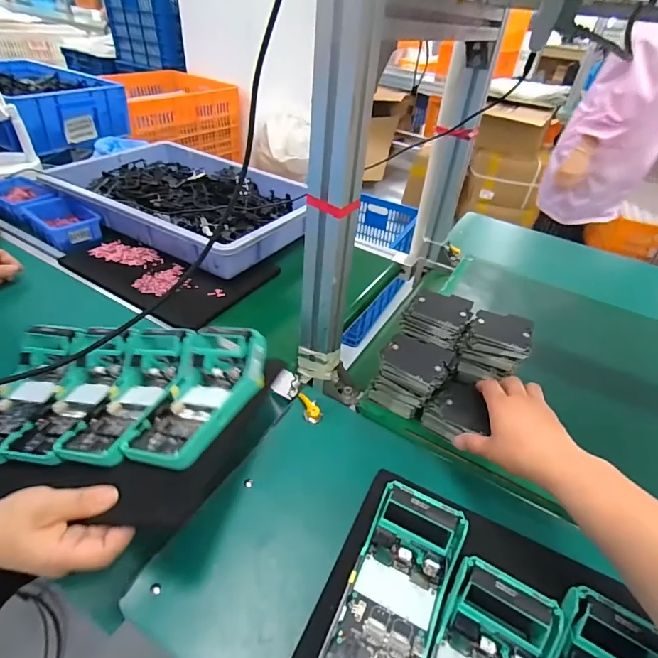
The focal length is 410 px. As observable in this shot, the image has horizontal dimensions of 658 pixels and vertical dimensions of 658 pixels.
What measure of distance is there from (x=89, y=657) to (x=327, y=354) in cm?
91.4

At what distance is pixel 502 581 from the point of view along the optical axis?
32.6 cm

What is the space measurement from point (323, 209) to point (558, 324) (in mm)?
614

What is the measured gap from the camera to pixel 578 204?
1419mm

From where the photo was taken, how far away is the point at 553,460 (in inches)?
13.48

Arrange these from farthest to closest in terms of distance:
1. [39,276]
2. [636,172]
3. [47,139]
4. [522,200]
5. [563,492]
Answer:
[522,200]
[636,172]
[47,139]
[39,276]
[563,492]

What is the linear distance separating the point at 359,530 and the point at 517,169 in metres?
2.44

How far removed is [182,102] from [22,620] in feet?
5.51

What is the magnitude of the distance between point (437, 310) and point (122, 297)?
53.9 cm

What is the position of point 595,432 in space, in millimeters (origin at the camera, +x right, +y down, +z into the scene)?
(352, 137, 540)

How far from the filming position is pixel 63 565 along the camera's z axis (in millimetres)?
330

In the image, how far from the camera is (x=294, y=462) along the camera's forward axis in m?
0.48

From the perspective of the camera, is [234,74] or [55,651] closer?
[55,651]

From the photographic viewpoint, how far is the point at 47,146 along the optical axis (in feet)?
3.68

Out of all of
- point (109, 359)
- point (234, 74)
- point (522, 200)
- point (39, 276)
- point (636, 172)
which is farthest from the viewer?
point (522, 200)

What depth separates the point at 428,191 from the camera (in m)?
0.81

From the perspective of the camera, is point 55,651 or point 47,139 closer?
point 55,651

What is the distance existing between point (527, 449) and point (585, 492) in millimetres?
54

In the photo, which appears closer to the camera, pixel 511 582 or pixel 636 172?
pixel 511 582

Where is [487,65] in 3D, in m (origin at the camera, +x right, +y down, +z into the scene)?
(0.250, -0.416, 0.635)

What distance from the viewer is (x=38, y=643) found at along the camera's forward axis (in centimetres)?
87.9

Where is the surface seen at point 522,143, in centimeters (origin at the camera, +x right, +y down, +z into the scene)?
(107.6, -103.2, 223.7)

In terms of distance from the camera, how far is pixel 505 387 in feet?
1.43
